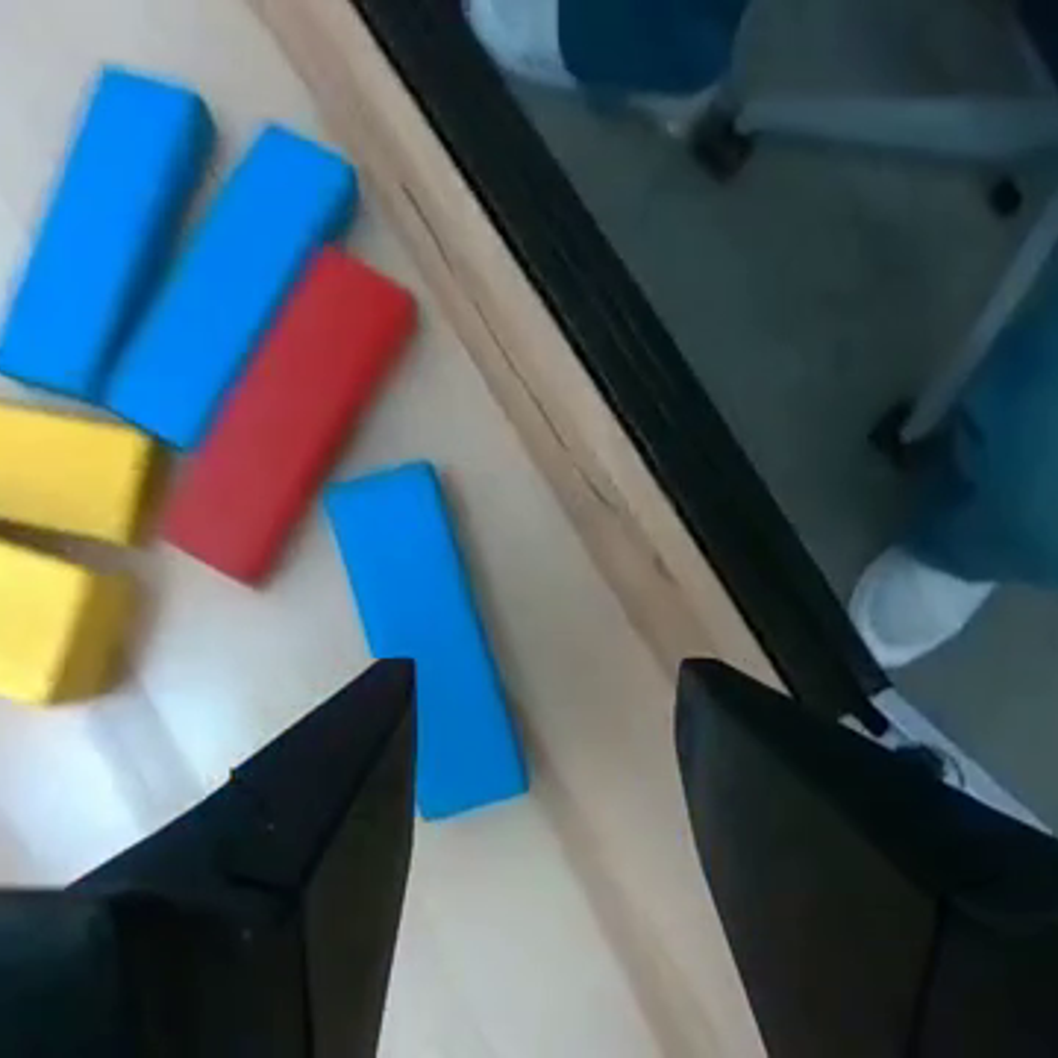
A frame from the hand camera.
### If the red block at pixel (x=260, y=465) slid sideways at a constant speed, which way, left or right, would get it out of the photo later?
right

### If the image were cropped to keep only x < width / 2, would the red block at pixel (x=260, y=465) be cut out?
no

